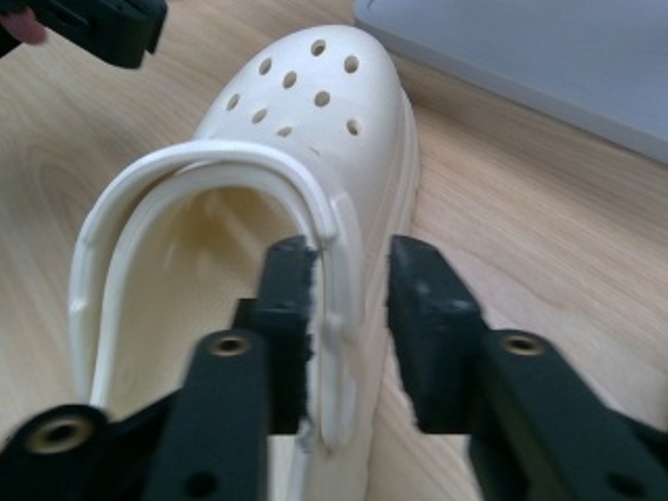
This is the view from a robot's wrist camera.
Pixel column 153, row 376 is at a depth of 188 mm.
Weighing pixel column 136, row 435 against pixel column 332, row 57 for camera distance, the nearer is pixel column 136, row 435.
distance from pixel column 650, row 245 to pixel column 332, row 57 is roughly 151 mm
